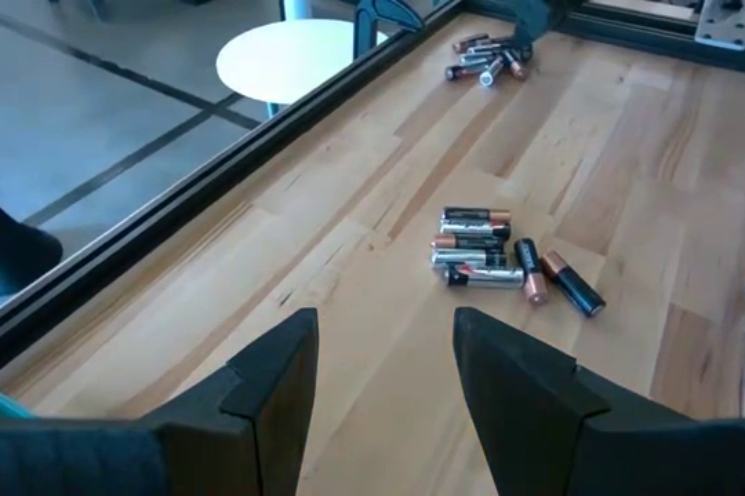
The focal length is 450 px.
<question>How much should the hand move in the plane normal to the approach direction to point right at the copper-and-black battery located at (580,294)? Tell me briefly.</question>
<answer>Move the gripper 133mm right and 66mm down.</answer>
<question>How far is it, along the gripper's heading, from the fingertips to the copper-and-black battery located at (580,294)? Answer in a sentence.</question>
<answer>To be level with the copper-and-black battery located at (580,294), the gripper must still advance 158mm.</answer>
